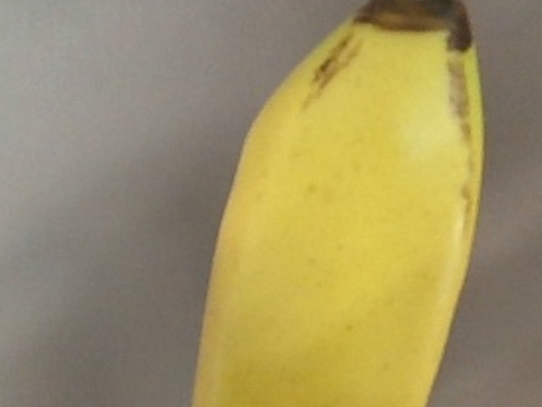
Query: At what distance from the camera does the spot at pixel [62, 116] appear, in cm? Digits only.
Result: 20
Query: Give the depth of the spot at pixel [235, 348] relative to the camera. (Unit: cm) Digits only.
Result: 10
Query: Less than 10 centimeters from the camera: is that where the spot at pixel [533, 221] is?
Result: no
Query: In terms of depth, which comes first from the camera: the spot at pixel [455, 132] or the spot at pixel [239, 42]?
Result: spot at pixel [455, 132]
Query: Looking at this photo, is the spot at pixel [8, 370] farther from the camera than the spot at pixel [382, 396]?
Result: yes
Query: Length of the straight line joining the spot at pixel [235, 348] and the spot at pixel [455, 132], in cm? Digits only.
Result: 4
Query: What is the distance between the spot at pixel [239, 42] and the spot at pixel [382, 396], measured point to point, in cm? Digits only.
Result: 11
